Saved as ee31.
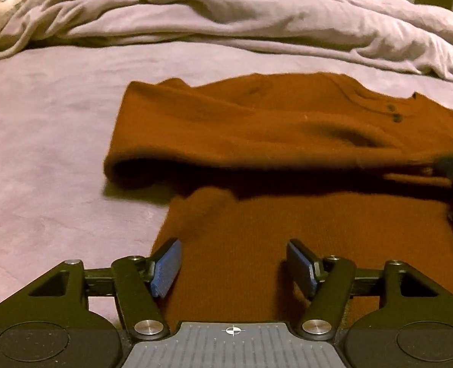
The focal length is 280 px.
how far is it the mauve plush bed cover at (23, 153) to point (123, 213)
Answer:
15.5 centimeters
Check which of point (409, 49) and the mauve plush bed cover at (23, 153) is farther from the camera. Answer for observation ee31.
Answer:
point (409, 49)
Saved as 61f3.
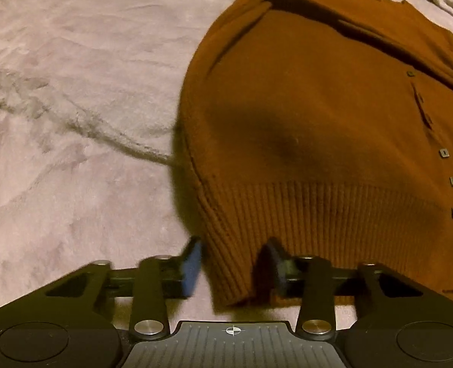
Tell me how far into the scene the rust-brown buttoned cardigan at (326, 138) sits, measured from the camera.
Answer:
18.0 centimeters
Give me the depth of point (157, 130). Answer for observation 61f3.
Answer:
18.1 centimeters
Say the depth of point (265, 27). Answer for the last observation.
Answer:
24.3 centimeters
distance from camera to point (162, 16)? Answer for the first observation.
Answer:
51.0 centimeters
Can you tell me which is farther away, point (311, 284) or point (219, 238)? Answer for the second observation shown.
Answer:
point (219, 238)
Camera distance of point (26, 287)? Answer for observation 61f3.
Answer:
12.5 centimeters
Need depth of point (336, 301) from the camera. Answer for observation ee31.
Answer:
7.2 centimeters
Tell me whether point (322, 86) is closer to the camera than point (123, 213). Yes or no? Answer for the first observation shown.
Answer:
no
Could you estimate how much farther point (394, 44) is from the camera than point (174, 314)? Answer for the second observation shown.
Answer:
12.5 centimeters
